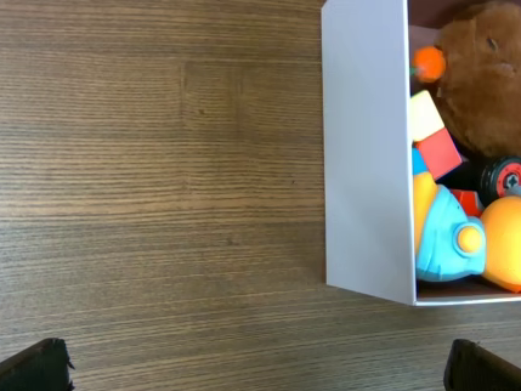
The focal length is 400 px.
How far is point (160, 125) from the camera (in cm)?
24.0
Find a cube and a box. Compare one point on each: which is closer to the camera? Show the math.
Cube: at (437, 151), depth ≈ 23.0 cm
Box: at (368, 30), depth ≈ 20.8 cm
Comparison: 20.8 < 23.0
Answer: box
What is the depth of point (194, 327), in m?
0.239
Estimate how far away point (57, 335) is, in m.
0.220
